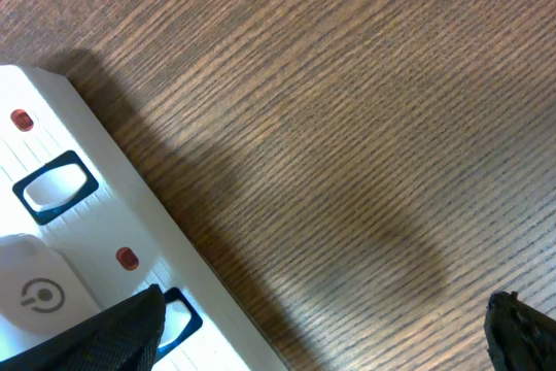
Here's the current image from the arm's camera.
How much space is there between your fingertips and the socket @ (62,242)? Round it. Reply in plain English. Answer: It's 8 cm.
